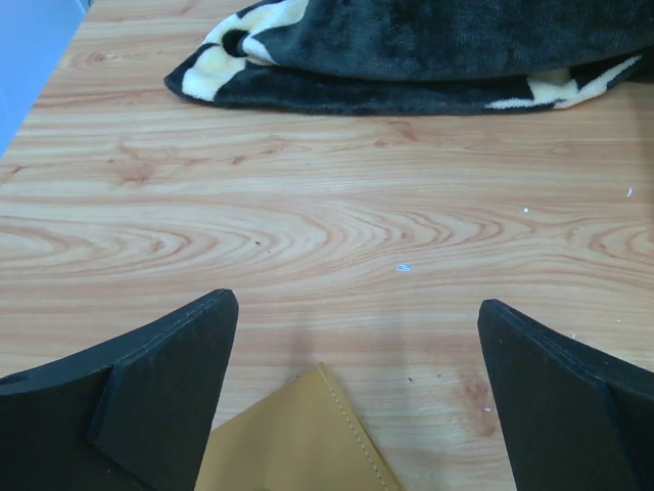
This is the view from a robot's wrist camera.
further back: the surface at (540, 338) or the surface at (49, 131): The surface at (49, 131)
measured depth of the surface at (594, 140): 274 millimetres
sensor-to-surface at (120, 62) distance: 372 millimetres
